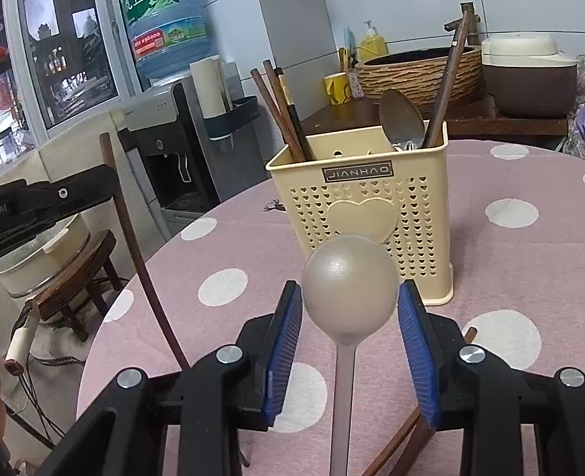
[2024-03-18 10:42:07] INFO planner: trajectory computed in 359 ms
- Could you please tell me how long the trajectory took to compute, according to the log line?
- According to the log line, the trajectory took 359 ms to compute.
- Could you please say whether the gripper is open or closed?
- Partly open, with its fingers apart
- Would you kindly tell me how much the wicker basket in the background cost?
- I'm sorry, but I can't tell what the basket cost from a photo.
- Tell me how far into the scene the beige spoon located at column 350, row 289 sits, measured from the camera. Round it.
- 12 cm
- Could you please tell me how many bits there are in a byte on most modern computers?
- Eight bits
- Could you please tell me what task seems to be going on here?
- The gripper seems to be handling a round-headed utensil, perhaps to put it in the cream holder on the table.
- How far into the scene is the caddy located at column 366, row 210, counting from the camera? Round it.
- 26 cm
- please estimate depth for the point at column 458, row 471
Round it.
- 17 cm
